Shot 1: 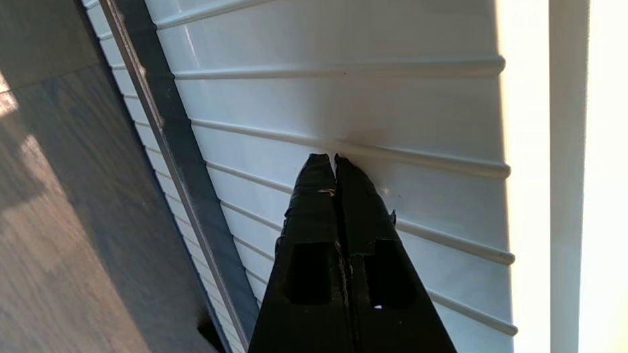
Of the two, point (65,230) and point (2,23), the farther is point (65,230).
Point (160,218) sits 47.3 centimeters from the camera.
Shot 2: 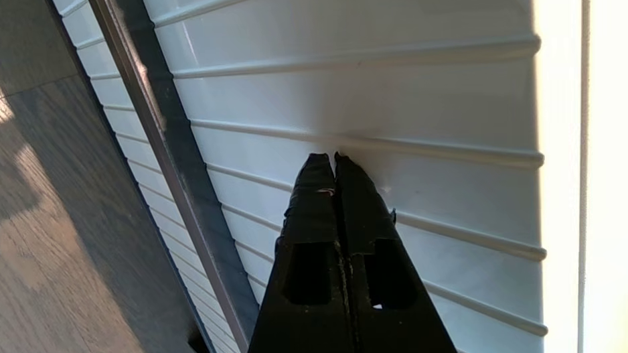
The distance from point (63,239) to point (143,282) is 9.8 centimeters.
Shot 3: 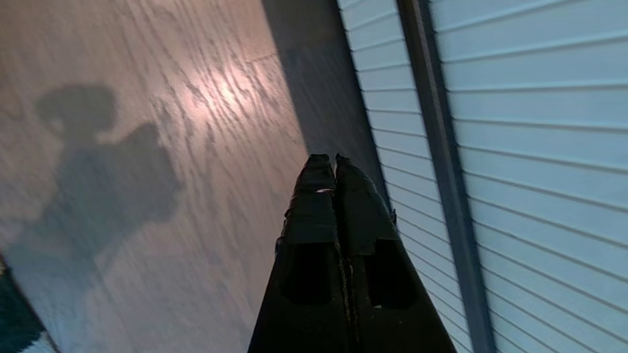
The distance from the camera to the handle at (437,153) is 34.1 centimeters.
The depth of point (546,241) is 28.2 centimeters.
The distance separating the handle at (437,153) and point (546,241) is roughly 9.9 centimeters.
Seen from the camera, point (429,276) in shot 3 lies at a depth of 46.1 centimeters.
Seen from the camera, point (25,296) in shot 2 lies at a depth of 38.5 centimeters.
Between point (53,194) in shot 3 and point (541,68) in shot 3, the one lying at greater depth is point (53,194) in shot 3.
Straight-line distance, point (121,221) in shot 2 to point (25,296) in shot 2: 11.1 centimeters.
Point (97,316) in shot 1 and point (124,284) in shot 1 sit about 4.2 centimeters from each other.
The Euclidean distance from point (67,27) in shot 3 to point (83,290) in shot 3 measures 31.0 centimeters.
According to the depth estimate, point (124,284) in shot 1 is 46.0 centimeters from the camera.
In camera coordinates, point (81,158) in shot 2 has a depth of 39.9 centimeters.
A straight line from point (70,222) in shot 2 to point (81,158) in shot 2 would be 6.2 centimeters long.
